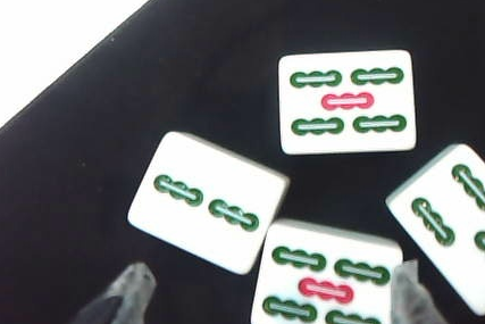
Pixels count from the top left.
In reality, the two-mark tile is 4.4cm wide.
